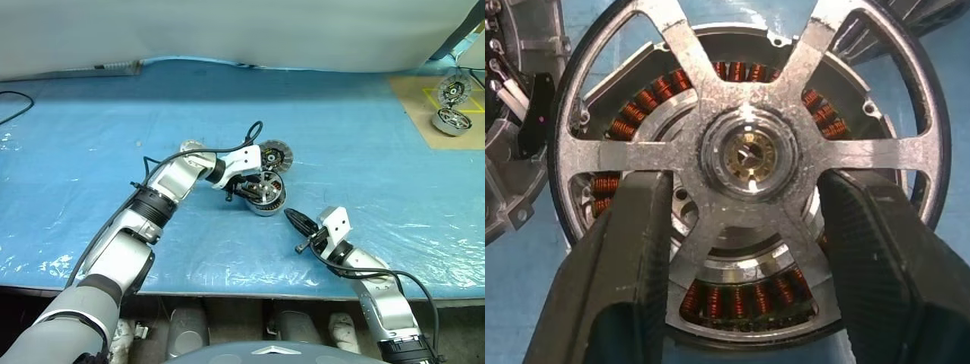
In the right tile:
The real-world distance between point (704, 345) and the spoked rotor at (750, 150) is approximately 0.048 m.
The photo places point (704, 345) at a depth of 0.106 m.
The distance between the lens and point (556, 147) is 0.110 m.
